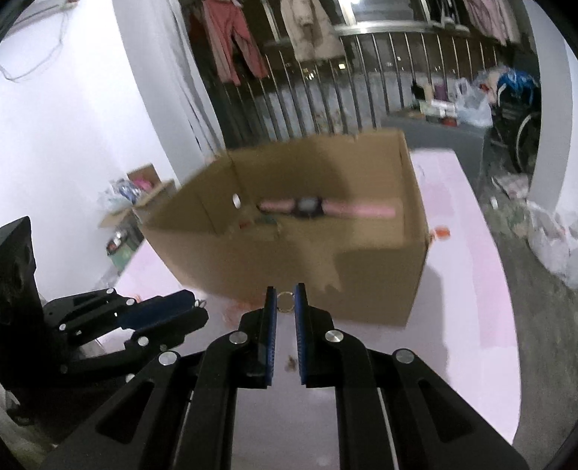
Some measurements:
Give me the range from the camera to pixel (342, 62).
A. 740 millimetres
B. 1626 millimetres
B
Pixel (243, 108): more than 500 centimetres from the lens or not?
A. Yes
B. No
B
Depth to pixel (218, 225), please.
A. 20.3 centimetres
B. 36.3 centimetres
B
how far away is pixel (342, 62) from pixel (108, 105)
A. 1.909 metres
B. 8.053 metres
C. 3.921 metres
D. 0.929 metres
A
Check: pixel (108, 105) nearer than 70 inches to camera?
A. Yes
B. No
A
